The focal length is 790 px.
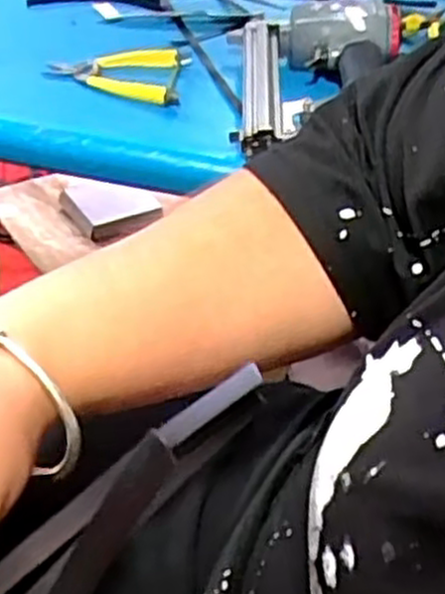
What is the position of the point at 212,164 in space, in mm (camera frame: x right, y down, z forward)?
(-9, -114, 684)

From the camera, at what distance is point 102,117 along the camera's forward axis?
717mm

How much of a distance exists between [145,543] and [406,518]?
21.0 centimetres

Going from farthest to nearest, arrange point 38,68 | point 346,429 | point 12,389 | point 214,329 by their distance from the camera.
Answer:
point 38,68, point 214,329, point 346,429, point 12,389

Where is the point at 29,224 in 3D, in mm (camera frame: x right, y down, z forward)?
(-303, -113, 1229)

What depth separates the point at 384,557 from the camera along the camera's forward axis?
0.738 ft

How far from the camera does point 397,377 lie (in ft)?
0.840

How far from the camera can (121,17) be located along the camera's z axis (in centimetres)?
89.2

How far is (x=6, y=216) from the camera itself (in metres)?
1.244

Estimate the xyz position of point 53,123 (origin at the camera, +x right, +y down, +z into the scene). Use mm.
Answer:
(-151, -154, 703)

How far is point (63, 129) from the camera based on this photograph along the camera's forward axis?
0.699 meters

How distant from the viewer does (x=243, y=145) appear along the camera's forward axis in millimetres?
663

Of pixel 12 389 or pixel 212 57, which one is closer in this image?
pixel 12 389

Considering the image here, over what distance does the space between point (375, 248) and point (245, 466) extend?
5.70 inches

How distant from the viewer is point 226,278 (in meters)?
0.308

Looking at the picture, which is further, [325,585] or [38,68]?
[38,68]

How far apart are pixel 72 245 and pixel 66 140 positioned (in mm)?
483

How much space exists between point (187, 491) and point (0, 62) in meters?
0.544

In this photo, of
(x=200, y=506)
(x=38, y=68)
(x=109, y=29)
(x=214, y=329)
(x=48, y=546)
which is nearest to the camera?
(x=48, y=546)

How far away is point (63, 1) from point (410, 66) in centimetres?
68.0

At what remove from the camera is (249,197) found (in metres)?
0.336

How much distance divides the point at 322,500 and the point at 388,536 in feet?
0.139

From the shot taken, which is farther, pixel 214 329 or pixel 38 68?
pixel 38 68
